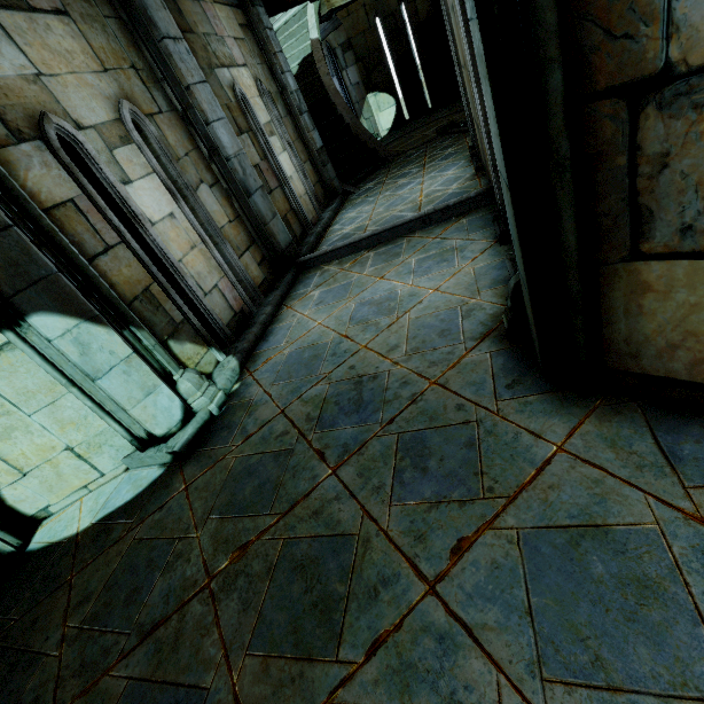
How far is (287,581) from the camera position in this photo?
1.95m

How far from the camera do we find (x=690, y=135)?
3.78 ft

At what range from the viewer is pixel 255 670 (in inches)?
66.2

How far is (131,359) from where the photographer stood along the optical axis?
3001 millimetres

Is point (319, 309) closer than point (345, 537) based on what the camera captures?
No

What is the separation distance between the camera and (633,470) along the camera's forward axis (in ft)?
5.44

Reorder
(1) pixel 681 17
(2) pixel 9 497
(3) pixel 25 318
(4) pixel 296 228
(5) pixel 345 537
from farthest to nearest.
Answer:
(4) pixel 296 228, (2) pixel 9 497, (3) pixel 25 318, (5) pixel 345 537, (1) pixel 681 17

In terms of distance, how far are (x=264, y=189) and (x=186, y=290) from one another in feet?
7.91

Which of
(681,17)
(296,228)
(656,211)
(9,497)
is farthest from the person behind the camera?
(296,228)

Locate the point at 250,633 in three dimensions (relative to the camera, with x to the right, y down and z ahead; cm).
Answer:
(-50, 139, 182)

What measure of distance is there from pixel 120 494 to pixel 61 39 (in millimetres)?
4057

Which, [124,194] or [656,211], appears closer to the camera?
[656,211]

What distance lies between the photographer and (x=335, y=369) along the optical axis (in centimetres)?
330

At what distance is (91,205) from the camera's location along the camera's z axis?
317 cm

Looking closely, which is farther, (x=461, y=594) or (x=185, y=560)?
(x=185, y=560)

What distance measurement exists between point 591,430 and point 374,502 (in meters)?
1.21

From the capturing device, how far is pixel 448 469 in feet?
6.74

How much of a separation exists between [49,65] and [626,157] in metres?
4.33

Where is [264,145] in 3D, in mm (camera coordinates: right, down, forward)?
(-1460, -3454, 6125)

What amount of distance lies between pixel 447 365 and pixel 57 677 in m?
3.02

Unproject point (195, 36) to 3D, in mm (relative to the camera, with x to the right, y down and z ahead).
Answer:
(-2179, -4404, 5120)

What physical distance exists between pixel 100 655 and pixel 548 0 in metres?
3.56

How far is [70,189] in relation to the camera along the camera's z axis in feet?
9.97
